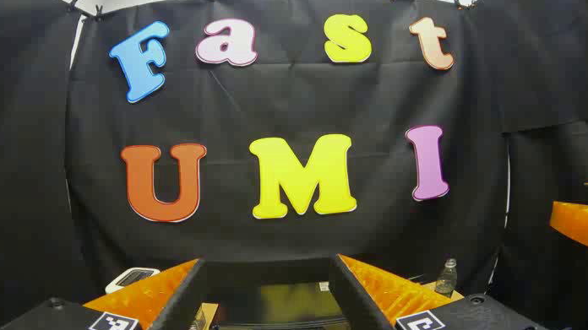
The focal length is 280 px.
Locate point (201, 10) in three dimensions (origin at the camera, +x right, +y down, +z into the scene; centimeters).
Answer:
(-35.2, -68.3, 84.3)

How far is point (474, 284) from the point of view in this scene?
2.565 ft

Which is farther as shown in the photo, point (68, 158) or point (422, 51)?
point (422, 51)

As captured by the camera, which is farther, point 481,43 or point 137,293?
point 481,43

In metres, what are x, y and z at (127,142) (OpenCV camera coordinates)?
(-0.570, -0.080, 0.794)

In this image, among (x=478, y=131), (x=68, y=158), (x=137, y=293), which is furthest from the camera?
(x=478, y=131)

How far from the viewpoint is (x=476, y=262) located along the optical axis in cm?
82.2

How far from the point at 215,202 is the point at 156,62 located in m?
0.609

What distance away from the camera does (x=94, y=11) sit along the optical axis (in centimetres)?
79.8

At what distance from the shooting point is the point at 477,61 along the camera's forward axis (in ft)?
2.681

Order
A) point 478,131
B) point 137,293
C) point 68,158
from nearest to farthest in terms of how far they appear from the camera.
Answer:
point 137,293
point 68,158
point 478,131

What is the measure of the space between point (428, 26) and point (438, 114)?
1.425ft

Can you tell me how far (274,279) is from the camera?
0.778 meters

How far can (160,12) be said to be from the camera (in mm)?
822

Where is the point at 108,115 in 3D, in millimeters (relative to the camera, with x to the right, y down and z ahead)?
(-664, -193, 786)

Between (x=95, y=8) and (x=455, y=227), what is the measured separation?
1879 millimetres

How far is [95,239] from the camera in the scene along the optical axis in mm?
748

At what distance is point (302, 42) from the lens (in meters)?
0.881

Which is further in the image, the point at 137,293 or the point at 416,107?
the point at 416,107

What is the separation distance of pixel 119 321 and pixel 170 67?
0.968 metres

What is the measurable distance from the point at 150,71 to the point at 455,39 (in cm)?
122.6

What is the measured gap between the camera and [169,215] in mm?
779

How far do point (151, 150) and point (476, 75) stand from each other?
1250mm
